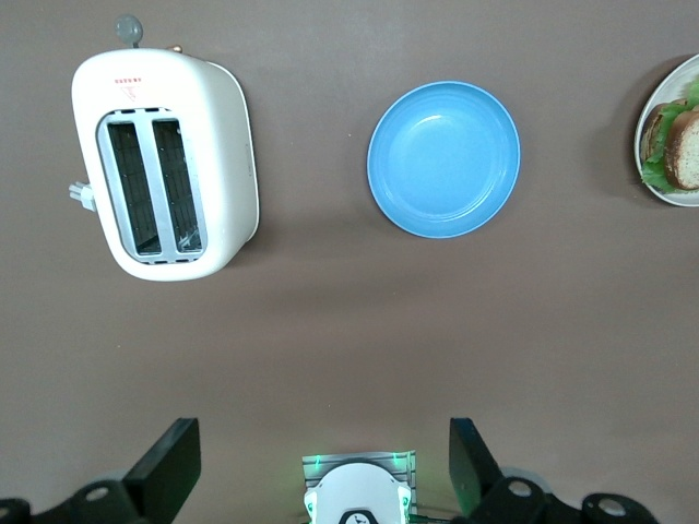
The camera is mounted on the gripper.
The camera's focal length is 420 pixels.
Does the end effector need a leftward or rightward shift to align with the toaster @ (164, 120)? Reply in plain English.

Left, I think.

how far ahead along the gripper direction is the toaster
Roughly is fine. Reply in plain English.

I'd say 25cm.

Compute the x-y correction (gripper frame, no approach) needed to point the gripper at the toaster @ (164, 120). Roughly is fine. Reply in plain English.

Move the gripper 17cm to the left and 18cm up.

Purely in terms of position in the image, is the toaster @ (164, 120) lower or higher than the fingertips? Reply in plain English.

In the image, the toaster @ (164, 120) appears higher than the fingertips.

